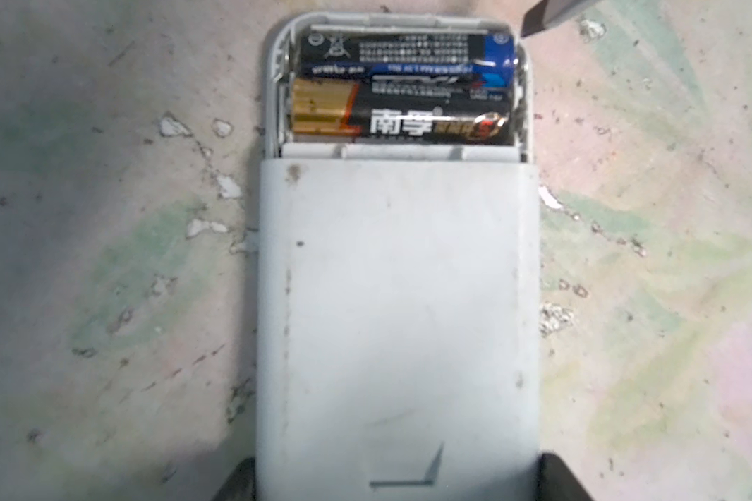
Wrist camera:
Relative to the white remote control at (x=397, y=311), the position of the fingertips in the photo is lower.
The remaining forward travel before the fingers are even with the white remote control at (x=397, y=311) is 0.7 cm.
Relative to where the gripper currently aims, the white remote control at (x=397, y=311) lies 0.1 cm right and 3.3 cm up.
